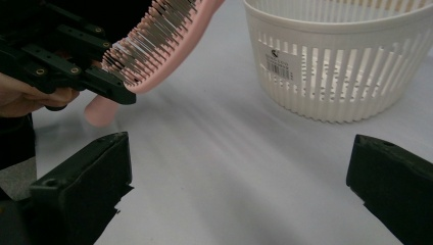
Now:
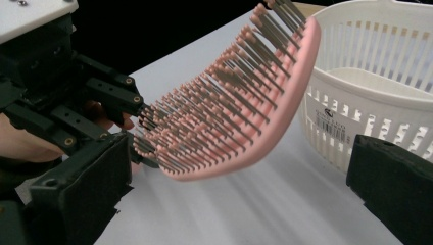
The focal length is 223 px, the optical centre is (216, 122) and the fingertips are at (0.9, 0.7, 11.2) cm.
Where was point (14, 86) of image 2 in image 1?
out of view
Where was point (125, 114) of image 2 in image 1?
[94, 61]
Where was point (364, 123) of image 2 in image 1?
[300, 55]
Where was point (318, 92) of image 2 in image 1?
[264, 35]
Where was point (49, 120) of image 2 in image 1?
[20, 53]
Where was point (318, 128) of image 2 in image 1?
[270, 73]
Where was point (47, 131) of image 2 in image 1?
[18, 61]
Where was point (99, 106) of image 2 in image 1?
[67, 56]
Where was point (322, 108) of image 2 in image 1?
[269, 50]
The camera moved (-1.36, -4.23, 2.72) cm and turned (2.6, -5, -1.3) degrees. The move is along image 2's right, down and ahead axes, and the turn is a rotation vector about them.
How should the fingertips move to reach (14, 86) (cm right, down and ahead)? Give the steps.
In image 1: out of view, so can't triangulate
Estimated depth ≈ 14.9 cm
Right of the camera = (x − centre x) × depth ÷ focal length = (14 − 216) × 14.9 ÷ 223 = -13.5 cm
Down from the camera = (y − centre y) × depth ÷ focal length = (86 − 122) × 14.9 ÷ 223 = -2.4 cm
From the fingertips = (right, down, depth) − fingertips = (-13.5, -2.4, 14.9) − (0.9, 0.7, 11.2) = (-14.4, -3.1, 3.7) cm
If I closed now, would that point be between the fingertips? no
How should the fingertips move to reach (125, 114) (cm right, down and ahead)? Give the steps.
In image 1: (94, 61)
Lens distortion: small
Without the rotation = (94, 61) rotated by (-2.6, 5, 1.3) degrees = (121, 72)
Parallax in y = 72 − 114 = -42 px
Pixels from centre = 72 − 122 = -50 px
Depth = (focal length × move down − pixels from centre × move ahead) ÷ parallax = (223 × (-4.23) − (-50) × 2.72) ÷ (-42) = (-943.29 − (-136)) ÷ (-42) = -807.29 ÷ (-42) = 19.2 cm
Right of the camera = (x − centre x) × depth ÷ focal length = (125 − 216) × 19.2 ÷ 223 = -7.8 cm
Down from the camera = (y − centre y) × depth ÷ focal length = (114 − 122) × 19.2 ÷ 223 = -0.7 cm
From the fingertips = (right, down, depth) − fingertips = (-7.8, -0.7, 19.2) − (0.9, 0.7, 11.2) = (-8.7, -1.4, 8.0) cm
If I closed now, would that point be between the fingertips? no
